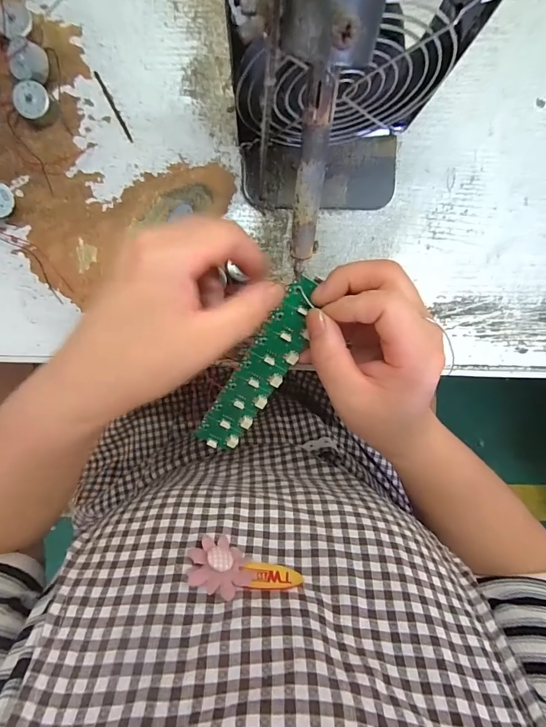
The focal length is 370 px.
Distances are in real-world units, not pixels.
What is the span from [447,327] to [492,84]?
0.174m

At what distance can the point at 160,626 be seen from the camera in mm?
181

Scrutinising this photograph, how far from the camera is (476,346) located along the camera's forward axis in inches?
11.29

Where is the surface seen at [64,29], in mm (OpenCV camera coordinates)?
(-145, -232, 254)

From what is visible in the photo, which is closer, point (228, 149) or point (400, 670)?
point (400, 670)

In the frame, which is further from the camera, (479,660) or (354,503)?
(354,503)

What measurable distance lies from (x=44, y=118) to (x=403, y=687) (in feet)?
1.325

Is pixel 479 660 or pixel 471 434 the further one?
pixel 471 434

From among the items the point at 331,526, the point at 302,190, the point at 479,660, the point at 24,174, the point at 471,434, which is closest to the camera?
the point at 302,190

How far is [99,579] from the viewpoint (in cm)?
19.9

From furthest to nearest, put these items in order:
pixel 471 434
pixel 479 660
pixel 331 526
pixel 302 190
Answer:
pixel 471 434
pixel 331 526
pixel 479 660
pixel 302 190

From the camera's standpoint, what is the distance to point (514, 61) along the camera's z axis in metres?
0.268

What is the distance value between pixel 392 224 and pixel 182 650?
0.958 ft

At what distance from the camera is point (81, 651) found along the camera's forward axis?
0.170 metres

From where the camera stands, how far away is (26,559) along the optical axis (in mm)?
255

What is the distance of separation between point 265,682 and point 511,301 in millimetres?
290

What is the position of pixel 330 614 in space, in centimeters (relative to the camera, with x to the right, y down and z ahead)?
(3.1, 13.5, 19.9)

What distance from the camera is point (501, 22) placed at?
264 mm

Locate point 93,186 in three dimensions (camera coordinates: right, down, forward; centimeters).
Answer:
(-13.0, -12.8, 26.5)

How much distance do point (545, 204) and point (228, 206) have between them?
0.235 metres

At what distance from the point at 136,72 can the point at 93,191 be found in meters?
0.089

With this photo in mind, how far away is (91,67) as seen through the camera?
10.14 inches

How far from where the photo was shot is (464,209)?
28.0cm
